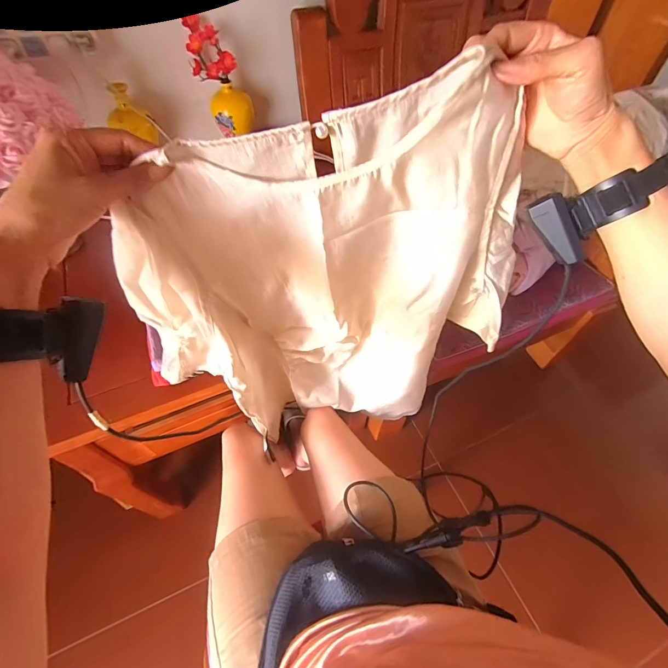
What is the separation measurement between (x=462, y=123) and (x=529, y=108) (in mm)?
71

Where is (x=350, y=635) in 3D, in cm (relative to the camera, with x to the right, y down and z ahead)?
(1.7, 31.2, 37.7)

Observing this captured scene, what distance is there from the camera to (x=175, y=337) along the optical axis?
19.86 inches

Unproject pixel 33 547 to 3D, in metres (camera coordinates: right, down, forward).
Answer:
(-0.206, 0.146, 0.250)

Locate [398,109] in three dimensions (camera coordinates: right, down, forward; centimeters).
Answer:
(5.1, -18.0, 29.2)

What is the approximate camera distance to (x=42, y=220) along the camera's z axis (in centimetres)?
25.8

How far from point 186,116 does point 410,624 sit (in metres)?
1.053

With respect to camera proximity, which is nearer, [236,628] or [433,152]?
[433,152]

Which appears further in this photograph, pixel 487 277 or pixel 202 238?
pixel 487 277

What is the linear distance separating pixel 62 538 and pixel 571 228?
117.5 centimetres

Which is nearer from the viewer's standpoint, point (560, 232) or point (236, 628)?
point (560, 232)

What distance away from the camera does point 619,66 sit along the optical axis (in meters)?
1.425

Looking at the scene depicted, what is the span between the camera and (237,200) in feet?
1.125

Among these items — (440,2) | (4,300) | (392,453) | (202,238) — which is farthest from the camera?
(392,453)

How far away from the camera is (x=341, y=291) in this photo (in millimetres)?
471

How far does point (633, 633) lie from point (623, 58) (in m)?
1.933

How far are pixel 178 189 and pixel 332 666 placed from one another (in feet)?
1.591

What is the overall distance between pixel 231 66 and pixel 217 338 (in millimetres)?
686

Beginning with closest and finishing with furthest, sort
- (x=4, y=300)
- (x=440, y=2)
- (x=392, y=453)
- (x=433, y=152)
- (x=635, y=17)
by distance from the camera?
(x=4, y=300) < (x=433, y=152) < (x=440, y=2) < (x=392, y=453) < (x=635, y=17)

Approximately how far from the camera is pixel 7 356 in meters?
0.253

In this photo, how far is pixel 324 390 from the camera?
2.197 ft

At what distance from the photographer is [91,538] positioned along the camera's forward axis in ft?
3.035

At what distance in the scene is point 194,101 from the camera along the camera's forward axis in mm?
864
